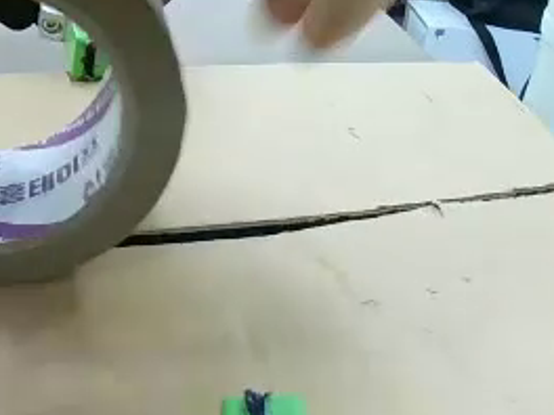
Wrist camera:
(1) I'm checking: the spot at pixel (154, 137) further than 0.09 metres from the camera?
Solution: Yes
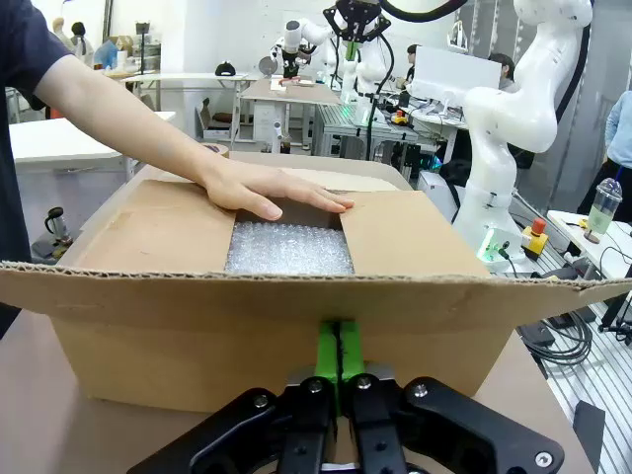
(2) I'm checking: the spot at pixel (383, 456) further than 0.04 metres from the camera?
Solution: Yes
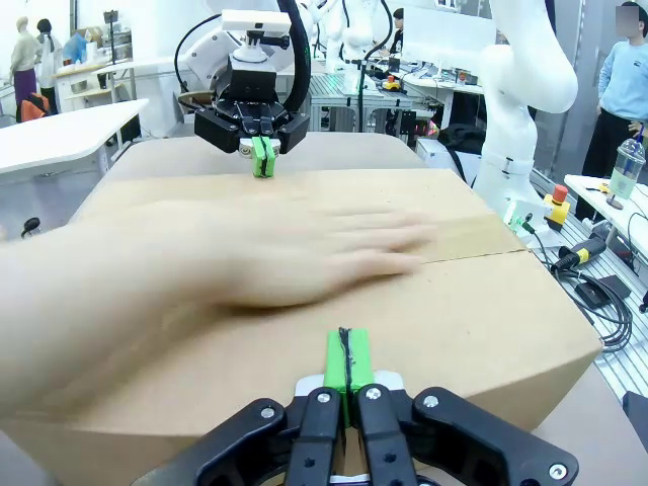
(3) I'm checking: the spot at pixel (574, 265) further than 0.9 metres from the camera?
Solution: No
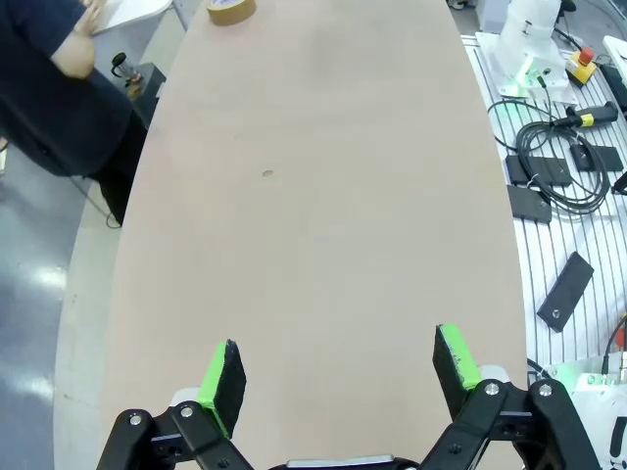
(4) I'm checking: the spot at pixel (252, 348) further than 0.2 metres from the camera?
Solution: Yes
